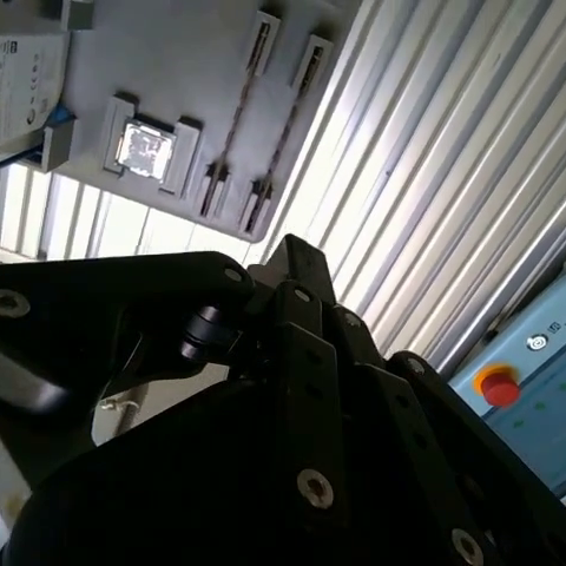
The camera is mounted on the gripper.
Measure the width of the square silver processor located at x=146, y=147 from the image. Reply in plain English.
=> From the image, the width of the square silver processor located at x=146, y=147 is estimated at 0.036 meters.
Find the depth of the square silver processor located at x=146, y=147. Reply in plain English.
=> From the viewpoint of this photo, the square silver processor located at x=146, y=147 is 0.333 meters away.
